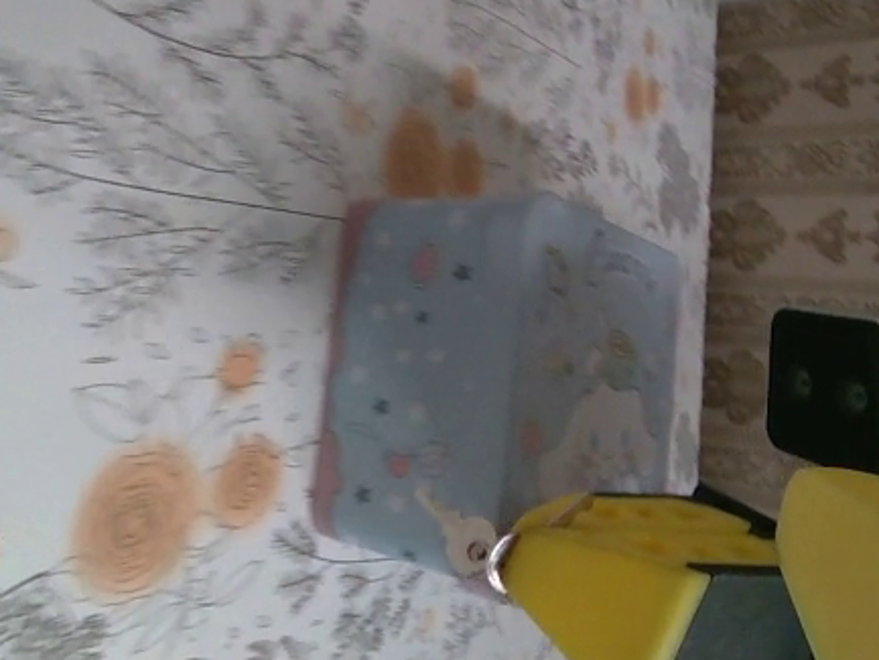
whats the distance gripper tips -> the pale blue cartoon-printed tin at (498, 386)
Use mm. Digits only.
154
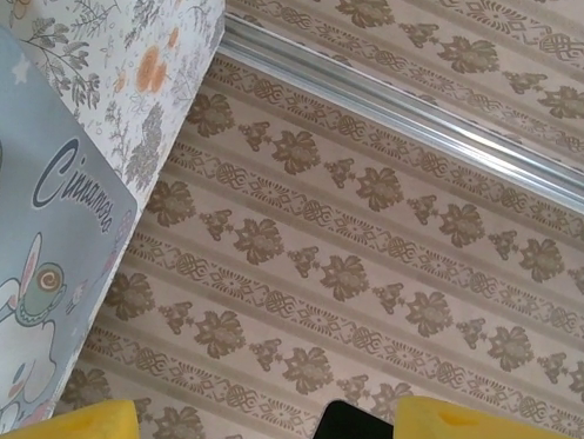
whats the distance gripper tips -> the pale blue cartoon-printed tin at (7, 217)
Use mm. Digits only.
78
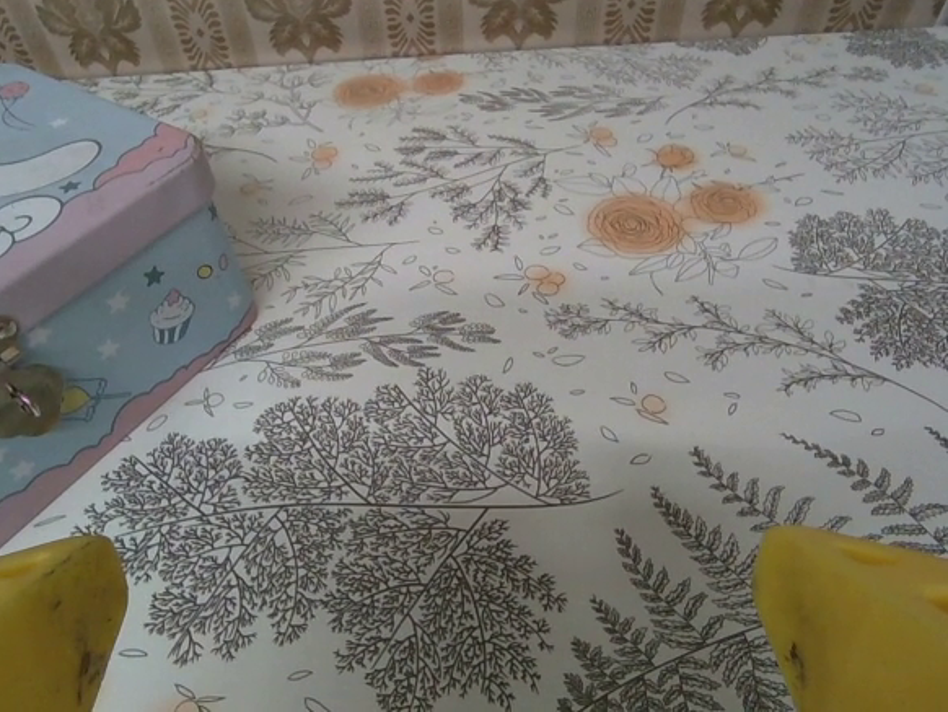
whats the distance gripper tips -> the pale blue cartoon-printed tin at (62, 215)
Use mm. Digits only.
147
